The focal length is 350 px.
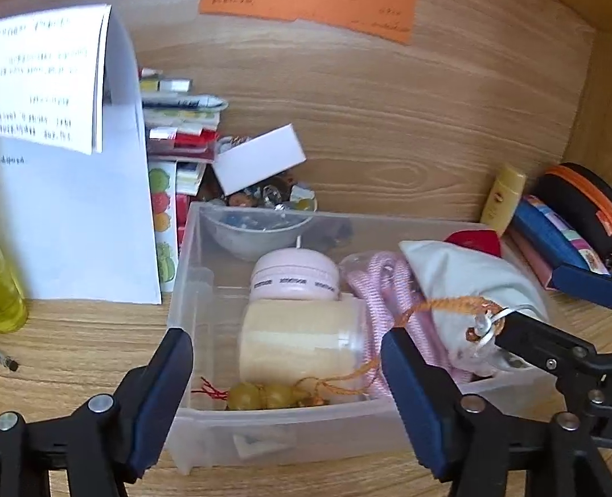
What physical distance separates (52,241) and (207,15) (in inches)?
9.10

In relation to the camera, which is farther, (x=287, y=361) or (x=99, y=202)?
(x=99, y=202)

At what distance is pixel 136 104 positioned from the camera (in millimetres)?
165

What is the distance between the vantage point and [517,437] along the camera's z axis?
0.209ft

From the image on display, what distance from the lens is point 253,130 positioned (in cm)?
32.8

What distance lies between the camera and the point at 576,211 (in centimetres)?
35.0

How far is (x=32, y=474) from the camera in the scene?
4.7 cm

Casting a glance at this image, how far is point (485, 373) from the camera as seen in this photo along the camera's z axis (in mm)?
166

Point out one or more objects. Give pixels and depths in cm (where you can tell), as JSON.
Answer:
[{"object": "pink round jar", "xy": [293, 275], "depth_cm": 21.3}, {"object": "clear plastic box", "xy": [316, 429]}, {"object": "orange tassel", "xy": [270, 396], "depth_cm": 16.2}, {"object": "cream cylinder", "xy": [299, 343], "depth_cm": 17.7}, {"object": "white drawstring pouch", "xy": [458, 269], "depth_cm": 19.2}]

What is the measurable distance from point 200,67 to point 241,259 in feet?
0.591

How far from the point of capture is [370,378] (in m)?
0.175

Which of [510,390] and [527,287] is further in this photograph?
[527,287]

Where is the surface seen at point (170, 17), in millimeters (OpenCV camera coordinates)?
(-118, -206, 245)

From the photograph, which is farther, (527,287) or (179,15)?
(179,15)

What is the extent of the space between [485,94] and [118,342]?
17.90 inches

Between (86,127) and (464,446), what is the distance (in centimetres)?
18.0

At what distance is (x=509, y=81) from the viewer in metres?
0.348

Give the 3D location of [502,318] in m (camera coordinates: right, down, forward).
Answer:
(0.092, 0.032, 0.143)
